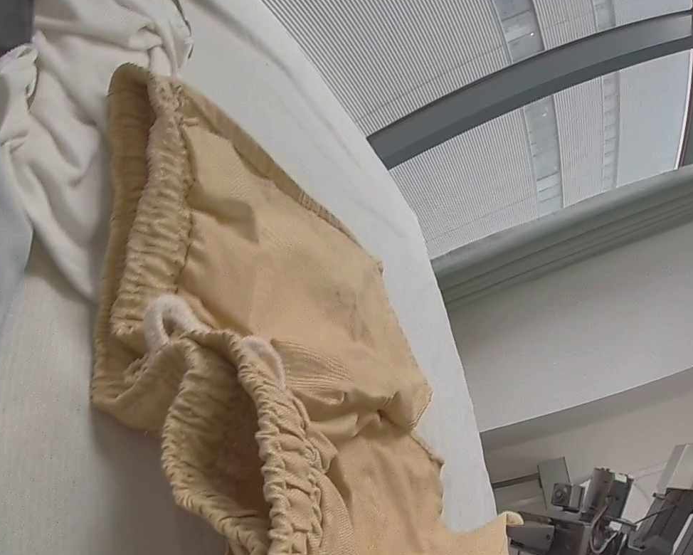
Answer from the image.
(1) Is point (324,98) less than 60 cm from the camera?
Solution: No
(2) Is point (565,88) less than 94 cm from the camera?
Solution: No
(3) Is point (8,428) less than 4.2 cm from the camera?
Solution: No
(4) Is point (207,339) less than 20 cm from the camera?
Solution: Yes
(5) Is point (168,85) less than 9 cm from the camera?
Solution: No
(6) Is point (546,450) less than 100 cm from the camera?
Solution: No
